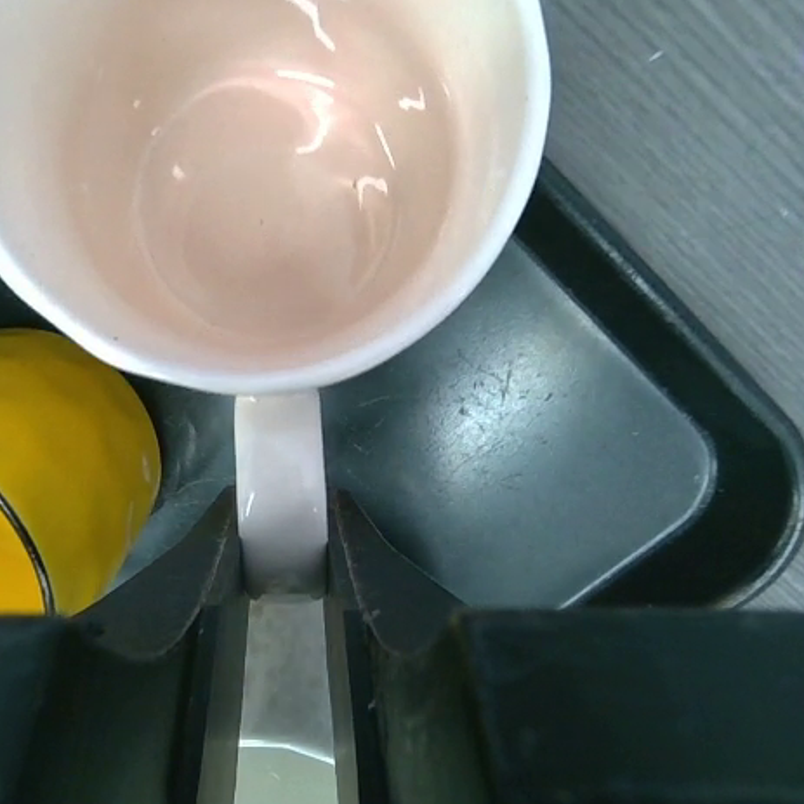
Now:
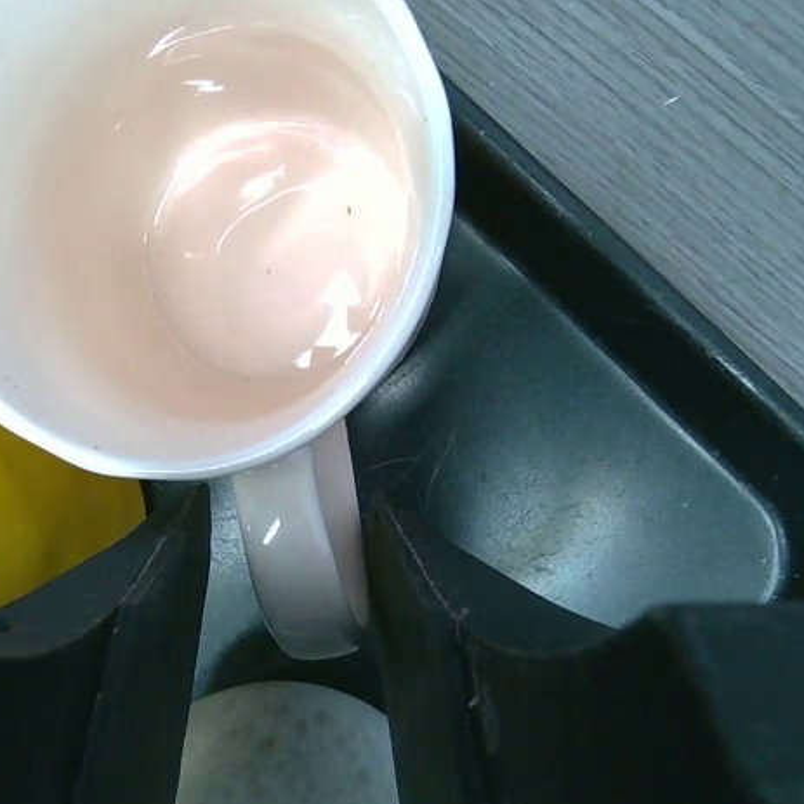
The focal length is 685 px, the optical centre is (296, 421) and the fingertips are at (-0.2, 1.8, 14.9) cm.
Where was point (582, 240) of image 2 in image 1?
[561, 213]
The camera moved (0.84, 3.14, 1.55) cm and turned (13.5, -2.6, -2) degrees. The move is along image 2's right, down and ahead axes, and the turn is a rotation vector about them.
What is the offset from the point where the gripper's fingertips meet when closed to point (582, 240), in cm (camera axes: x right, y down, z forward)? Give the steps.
Same point in image 1: (561, 213)
Lens distortion: small
With the camera's turn undone = (561, 213) rotated by (-13.5, 2.6, 2) degrees = (590, 388)
Disparity in y = 388 - 240 = 148 px
Pixels from centre = 388 - 421 = -33 px
Depth = (focal length * move down - pixels from centre * move ahead) / disparity = (685 * 3.14 - (-33) * 1.55) / 148 = (2150.9 - (-51.15)) / 148 = 2202.05 / 148 = 14.9 cm
Right of the camera = (x - centre x) * depth / focal length = (582 - 296) * 14.9 / 685 = 6.2 cm
Down from the camera = (y - centre y) * depth / focal length = (240 - 421) * 14.9 / 685 = -3.9 cm
From the fingertips = (right, down, depth) - fingertips = (6.2, -3.9, 14.9) - (-0.2, 1.8, 14.9) = (6.4, -5.7, 0.0) cm
Would the fingertips close on that exact spot? no
